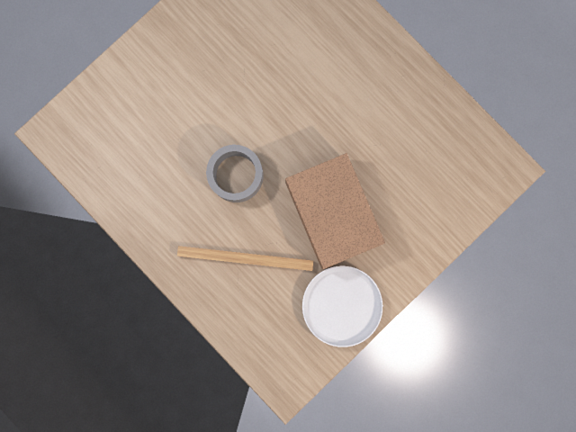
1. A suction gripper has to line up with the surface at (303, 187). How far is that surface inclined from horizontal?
Approx. 0°.
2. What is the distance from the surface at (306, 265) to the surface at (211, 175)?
Approx. 23.7 cm.
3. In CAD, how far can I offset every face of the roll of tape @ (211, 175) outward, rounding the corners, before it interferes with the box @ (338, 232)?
Approx. 4.2 cm.
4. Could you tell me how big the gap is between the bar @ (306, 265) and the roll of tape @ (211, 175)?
Approx. 9.1 cm.
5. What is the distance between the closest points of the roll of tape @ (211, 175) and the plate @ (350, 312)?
Approx. 18.7 cm.
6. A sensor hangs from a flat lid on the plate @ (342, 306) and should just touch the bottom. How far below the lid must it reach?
Approx. 1.5 cm.
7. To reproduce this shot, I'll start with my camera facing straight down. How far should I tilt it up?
Approx. 4°.
